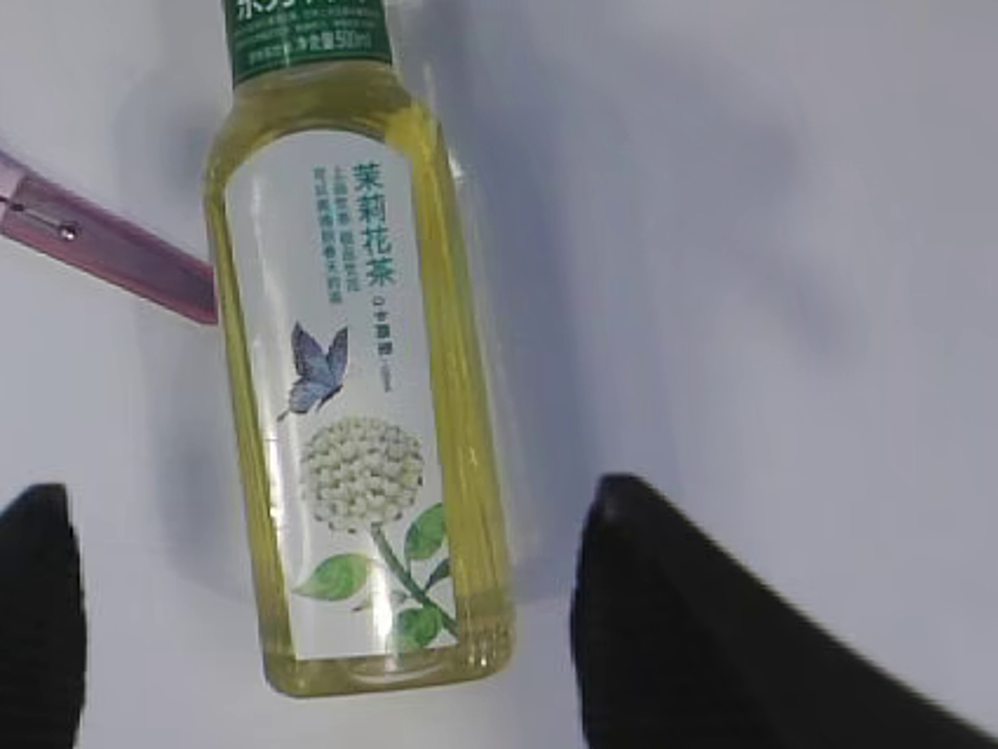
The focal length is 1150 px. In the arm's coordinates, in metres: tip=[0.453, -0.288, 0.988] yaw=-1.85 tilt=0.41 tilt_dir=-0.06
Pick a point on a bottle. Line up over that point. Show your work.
Bottle: at (341, 289)
Where the gripper would land: (368, 368)
Gap right in the picture ≈ -0.006 m
Gap up in the picture ≈ 0.017 m
Picture right, in the arm's axes = (cos(yaw), sin(yaw)) = (cos(-1.85), sin(-1.85)) = (-0.276, -0.961)
Picture up, in the arm's axes = (-sin(yaw), cos(yaw)) = (0.961, -0.276)
Move = gap right × picture right + gap up × picture up = -0.006 × (-0.276, -0.961) + 0.017 × (0.961, -0.276) = (0.018, 0.001) m
Goal = tip + move = (0.453, -0.288) + (0.018, 0.001) = (0.471, -0.287) m
Distance to move = √(0.018² + 0.001²) = 0.018 m
Already lined up (within 0.02 m)? 0.018 < 0.02, so yes
